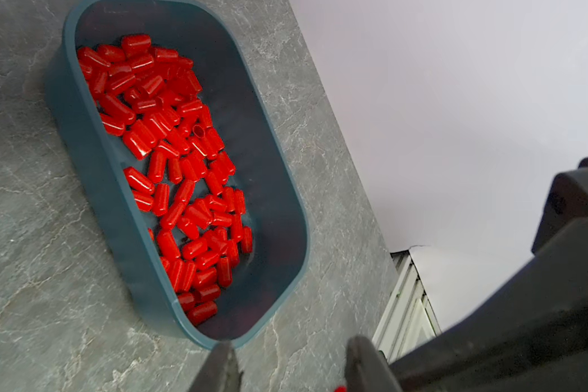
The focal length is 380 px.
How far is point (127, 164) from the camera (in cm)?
29.8
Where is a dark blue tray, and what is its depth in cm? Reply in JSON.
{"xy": [106, 17], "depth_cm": 27.3}
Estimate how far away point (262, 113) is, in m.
0.354
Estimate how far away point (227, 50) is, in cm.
35.4
